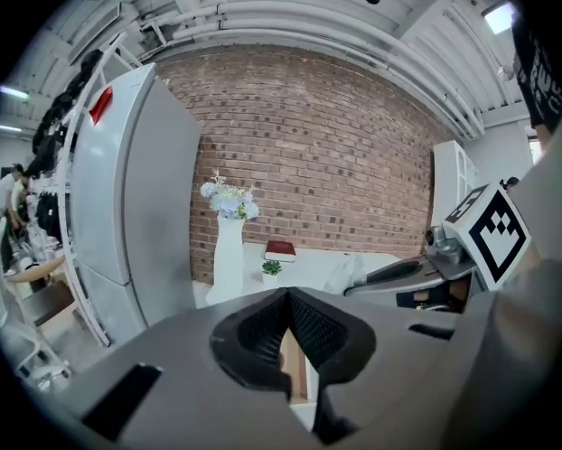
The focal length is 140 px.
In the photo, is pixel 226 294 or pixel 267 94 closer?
pixel 226 294

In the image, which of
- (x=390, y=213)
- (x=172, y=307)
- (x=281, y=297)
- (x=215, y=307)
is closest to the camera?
(x=215, y=307)

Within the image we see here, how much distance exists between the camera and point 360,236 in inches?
39.03

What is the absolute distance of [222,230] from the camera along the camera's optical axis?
36.1 cm

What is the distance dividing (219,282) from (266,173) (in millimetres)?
729

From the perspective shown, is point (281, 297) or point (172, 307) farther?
point (172, 307)

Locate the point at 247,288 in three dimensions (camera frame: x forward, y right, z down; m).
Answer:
(0.437, -0.116, 0.217)

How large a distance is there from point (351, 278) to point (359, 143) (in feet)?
3.760

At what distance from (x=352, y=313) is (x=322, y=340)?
0.082 feet

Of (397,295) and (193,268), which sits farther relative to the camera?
(193,268)

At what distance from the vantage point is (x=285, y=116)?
822 millimetres

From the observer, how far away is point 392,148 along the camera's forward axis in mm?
897

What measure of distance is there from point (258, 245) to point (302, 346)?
84.5 cm

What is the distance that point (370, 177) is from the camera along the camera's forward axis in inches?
36.42

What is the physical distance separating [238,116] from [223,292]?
3.549ft

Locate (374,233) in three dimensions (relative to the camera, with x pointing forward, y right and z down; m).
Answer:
(0.997, 0.773, 0.075)

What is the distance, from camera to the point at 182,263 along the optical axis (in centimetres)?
78.3

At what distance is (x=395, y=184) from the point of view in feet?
3.104

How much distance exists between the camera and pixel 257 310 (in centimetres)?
7.2

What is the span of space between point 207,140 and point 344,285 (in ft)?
3.701

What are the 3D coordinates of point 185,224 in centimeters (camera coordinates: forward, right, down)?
(79.4, -62.1, 0.0)

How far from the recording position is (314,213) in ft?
3.090

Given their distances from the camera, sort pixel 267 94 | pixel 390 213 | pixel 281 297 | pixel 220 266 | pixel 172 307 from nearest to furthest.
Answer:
pixel 281 297 → pixel 220 266 → pixel 172 307 → pixel 267 94 → pixel 390 213
